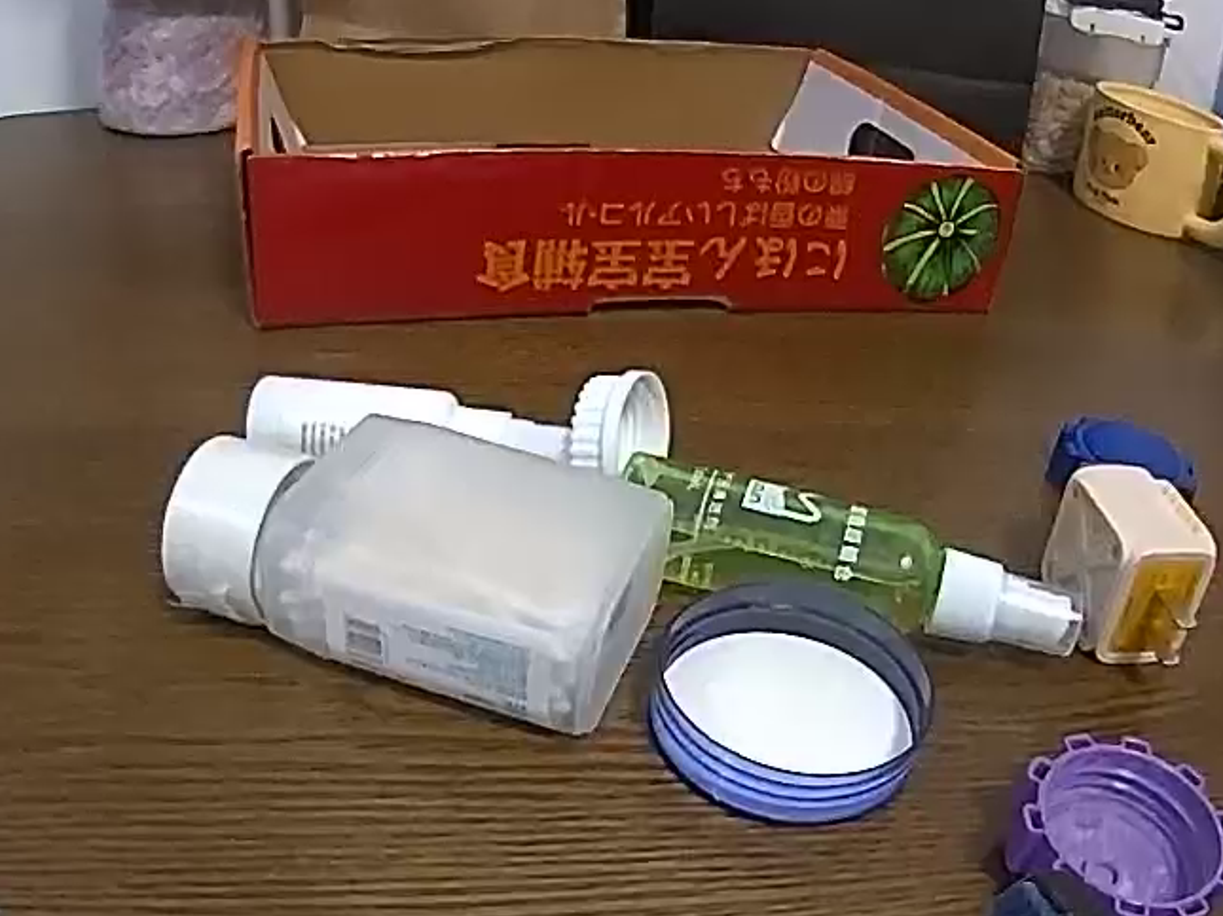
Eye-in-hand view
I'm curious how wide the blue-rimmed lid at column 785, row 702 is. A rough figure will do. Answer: 7 cm
